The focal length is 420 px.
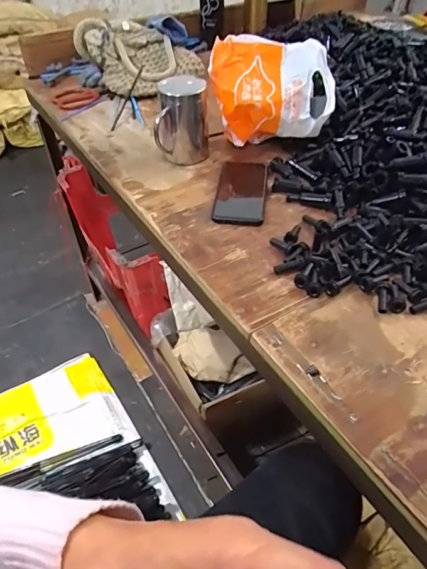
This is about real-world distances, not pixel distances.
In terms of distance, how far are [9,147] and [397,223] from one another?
207.0cm

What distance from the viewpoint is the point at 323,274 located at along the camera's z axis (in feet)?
1.675

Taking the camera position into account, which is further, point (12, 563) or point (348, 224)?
point (348, 224)

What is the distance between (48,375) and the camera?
4.065 feet

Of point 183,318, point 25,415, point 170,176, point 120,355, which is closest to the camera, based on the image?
point 170,176

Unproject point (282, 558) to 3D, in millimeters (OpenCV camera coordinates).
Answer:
(29, 114, 173)

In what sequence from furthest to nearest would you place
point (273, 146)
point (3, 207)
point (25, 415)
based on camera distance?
point (3, 207) → point (25, 415) → point (273, 146)

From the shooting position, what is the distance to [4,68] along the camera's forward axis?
1932mm

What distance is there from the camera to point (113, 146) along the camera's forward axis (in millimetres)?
755

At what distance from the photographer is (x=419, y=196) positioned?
579mm

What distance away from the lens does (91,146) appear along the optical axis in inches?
29.59

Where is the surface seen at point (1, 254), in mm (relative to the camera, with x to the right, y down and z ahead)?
(-813, -117, 1593)

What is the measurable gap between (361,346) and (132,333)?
2.717 feet

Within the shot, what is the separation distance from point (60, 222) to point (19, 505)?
145.5 cm

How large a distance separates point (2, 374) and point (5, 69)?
1.478 m

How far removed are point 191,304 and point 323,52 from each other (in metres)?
0.509

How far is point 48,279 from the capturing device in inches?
58.88

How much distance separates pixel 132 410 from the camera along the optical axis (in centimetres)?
117.6

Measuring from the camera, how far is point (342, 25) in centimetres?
99.2

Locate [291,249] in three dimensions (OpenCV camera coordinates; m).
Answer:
(0.100, -0.045, 0.532)

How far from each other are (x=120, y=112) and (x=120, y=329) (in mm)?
725

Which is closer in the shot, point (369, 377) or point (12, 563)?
point (12, 563)

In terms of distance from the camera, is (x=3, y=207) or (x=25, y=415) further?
(x=3, y=207)
